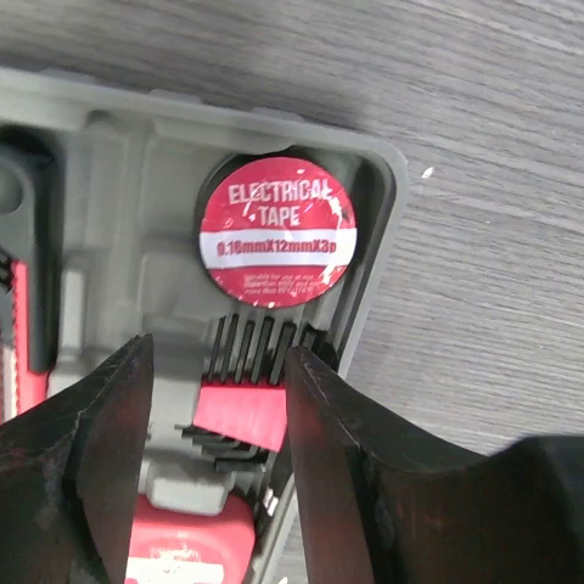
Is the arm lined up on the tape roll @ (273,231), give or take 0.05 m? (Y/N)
Y
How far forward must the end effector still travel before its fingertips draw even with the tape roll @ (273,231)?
0.7 in from the fingertips.
